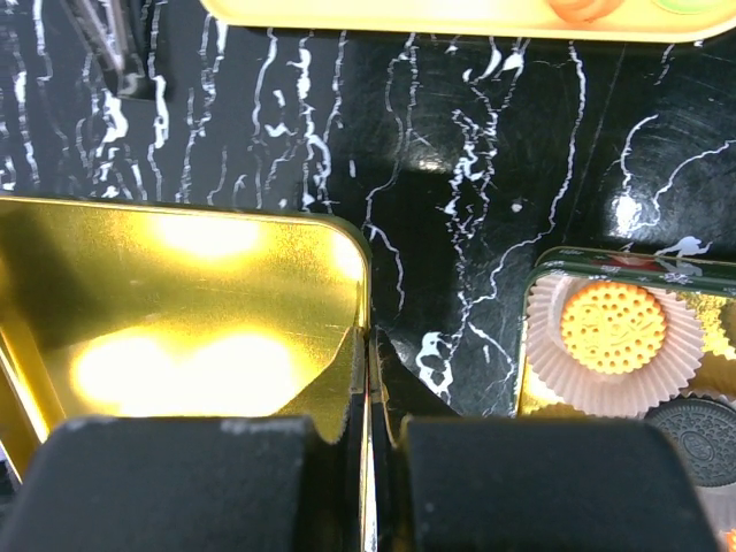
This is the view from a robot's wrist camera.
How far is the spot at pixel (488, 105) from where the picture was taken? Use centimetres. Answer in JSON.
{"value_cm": 23.8}
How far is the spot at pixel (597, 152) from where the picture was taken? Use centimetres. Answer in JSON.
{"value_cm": 22.2}
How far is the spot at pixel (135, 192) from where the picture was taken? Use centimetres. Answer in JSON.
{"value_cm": 37.1}
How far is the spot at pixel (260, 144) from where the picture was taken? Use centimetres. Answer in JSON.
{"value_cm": 30.7}
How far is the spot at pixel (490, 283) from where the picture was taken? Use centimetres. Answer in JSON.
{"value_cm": 26.1}
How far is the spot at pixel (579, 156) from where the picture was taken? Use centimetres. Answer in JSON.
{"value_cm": 22.6}
